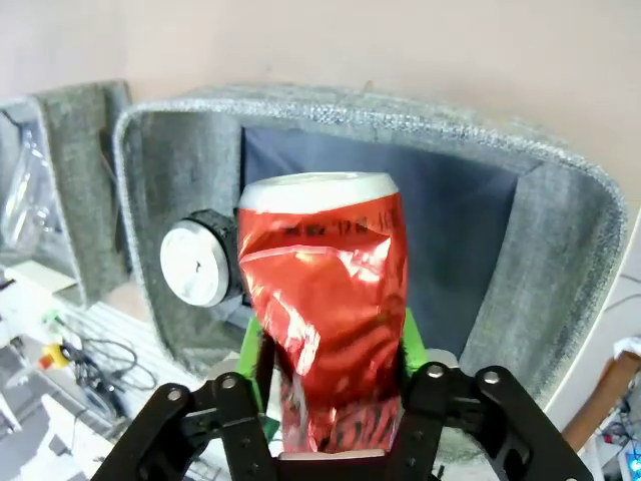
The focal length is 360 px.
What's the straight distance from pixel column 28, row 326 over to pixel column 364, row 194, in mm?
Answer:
~910 millimetres
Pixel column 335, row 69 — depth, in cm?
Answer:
~23.6 centimetres
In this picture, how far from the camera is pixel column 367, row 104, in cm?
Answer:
~16.6 centimetres
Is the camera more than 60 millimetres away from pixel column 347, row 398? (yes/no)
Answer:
Yes
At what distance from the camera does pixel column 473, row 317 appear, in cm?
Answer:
~26.0 centimetres
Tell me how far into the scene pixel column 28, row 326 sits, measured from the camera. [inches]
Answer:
~25.6 inches
